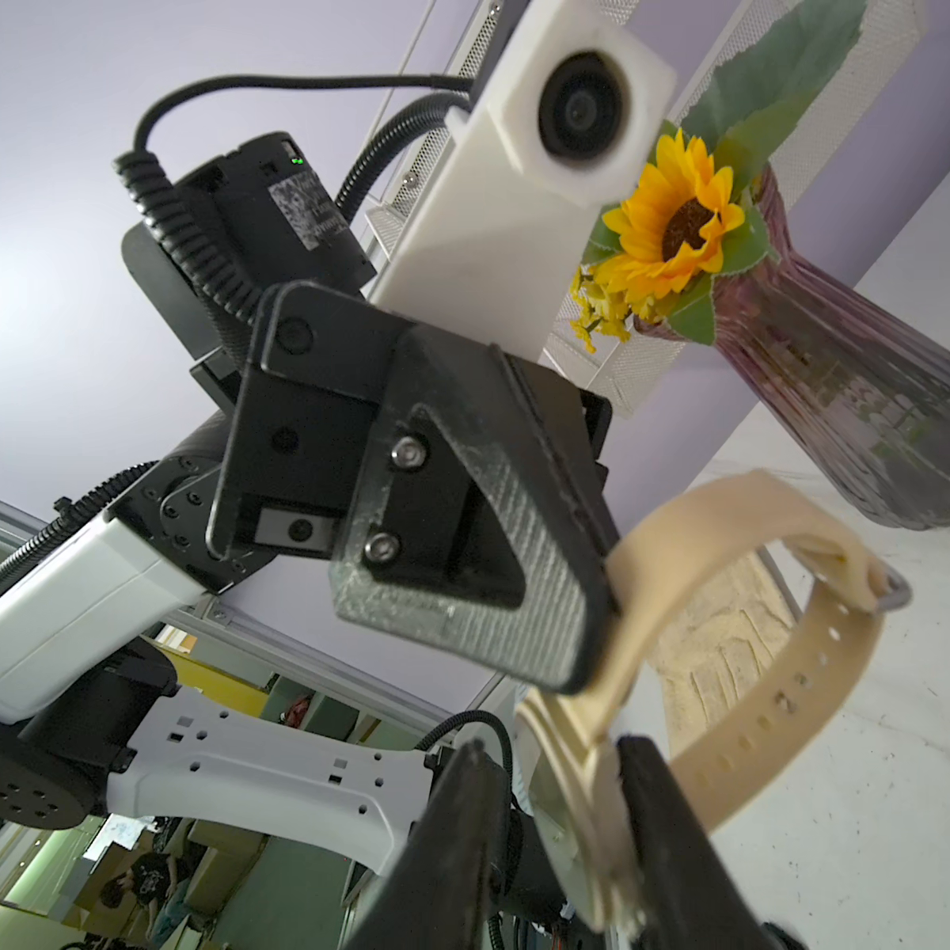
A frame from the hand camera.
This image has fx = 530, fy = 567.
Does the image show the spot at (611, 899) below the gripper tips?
Yes.
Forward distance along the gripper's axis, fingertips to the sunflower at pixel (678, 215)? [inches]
8.5 inches.
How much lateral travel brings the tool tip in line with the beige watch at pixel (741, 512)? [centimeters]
Right: 2.7 centimeters.
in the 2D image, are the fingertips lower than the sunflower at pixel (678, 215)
Yes.
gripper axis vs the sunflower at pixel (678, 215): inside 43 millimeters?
No.
